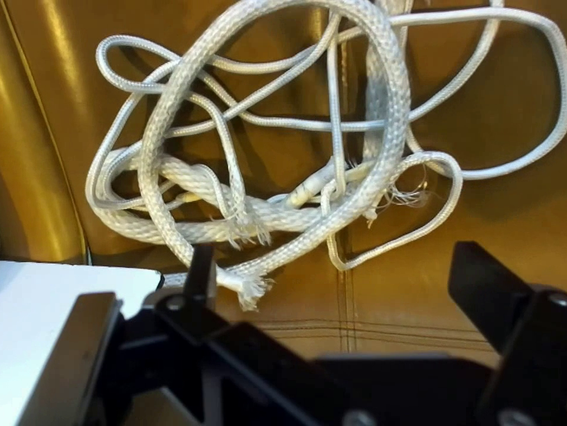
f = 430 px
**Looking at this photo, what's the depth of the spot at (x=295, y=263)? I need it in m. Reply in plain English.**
The spot at (x=295, y=263) lies at roughly 0.346 m from the camera.

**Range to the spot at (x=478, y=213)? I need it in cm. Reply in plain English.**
From the viewpoint of this photo, the spot at (x=478, y=213) is 31.5 cm away.

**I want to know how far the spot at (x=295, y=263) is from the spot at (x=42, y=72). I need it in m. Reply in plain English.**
Straight-line distance, the spot at (x=295, y=263) to the spot at (x=42, y=72): 0.232 m.

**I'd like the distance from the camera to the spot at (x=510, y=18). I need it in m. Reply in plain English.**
The spot at (x=510, y=18) sits 0.258 m from the camera.

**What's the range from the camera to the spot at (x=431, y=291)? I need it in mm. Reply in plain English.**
The range from the camera to the spot at (x=431, y=291) is 342 mm.

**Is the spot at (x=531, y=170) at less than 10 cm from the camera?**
No.

